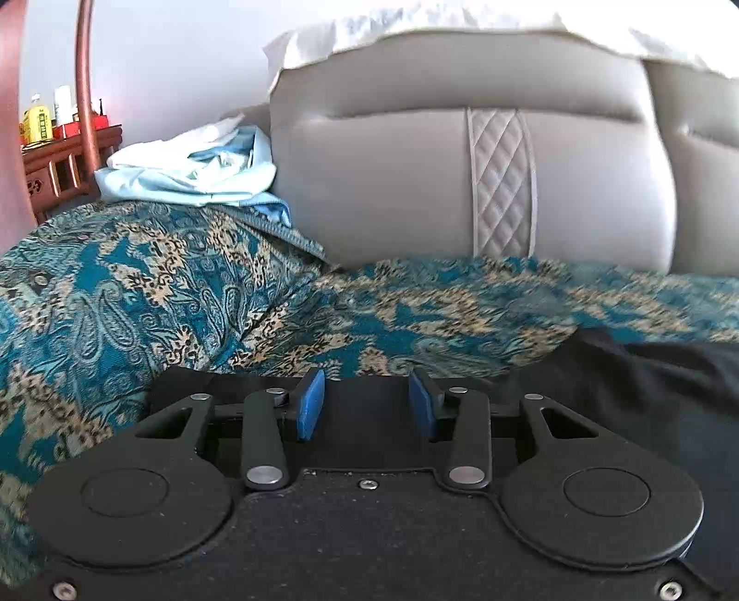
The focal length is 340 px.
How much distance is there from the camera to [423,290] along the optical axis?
0.420 meters

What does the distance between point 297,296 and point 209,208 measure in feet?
0.595

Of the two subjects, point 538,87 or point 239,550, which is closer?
point 239,550

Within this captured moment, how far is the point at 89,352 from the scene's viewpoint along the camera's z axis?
0.698 feet

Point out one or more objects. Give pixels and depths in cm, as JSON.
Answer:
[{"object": "black fabric pants", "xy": [656, 384], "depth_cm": 16.7}, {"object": "teal paisley throw", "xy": [139, 296], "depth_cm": 28.0}]

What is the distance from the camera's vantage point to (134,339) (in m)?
0.252

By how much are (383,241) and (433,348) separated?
0.764ft

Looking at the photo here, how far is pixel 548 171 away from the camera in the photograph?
1.357 ft

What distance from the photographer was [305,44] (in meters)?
0.483

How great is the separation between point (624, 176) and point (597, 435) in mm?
512

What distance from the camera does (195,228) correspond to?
393 millimetres

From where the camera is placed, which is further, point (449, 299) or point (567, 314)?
point (449, 299)

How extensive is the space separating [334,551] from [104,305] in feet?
1.029

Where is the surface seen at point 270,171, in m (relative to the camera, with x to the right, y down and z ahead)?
(-0.156, -0.191, 0.517)

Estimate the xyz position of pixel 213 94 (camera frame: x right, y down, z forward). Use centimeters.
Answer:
(-44.0, -55.9, 79.8)

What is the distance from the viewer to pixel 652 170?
38.4cm

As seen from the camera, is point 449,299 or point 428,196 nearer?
point 449,299

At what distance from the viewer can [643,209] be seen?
1.297 feet
